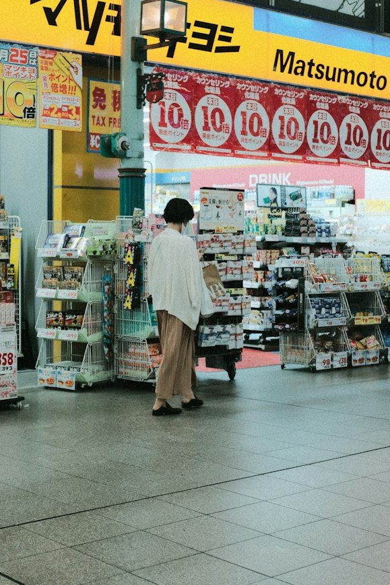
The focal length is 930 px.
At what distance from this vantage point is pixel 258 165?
1754 centimetres

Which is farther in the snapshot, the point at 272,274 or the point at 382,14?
the point at 382,14

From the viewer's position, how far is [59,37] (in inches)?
386

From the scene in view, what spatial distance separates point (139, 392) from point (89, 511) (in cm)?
413

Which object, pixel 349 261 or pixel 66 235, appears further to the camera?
pixel 349 261

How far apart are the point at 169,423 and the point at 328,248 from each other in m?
6.54

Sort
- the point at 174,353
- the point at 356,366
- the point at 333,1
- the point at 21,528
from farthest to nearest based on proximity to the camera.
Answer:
the point at 333,1, the point at 356,366, the point at 174,353, the point at 21,528

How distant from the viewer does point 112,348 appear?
9.53 meters

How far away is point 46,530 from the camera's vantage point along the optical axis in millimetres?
4721

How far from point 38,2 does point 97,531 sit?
6.63 metres

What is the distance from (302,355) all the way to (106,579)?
696cm

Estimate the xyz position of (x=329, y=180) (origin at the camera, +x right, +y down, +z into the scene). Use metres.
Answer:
(2.31, -1.94, 16.14)

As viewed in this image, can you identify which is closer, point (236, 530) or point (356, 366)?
point (236, 530)

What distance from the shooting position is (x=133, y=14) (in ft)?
32.0

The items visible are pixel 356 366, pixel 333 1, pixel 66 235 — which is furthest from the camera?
pixel 333 1

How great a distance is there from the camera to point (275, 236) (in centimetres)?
1275

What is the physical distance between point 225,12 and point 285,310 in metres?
3.85

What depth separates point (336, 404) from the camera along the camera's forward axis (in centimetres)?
861

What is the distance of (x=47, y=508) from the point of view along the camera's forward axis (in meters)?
5.10

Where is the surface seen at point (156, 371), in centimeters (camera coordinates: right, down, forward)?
(-37, 78, 911)

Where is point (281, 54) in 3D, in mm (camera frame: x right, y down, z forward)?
(1132, -3122, 12243)

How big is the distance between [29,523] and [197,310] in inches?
135

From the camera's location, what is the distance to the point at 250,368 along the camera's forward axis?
36.4 ft
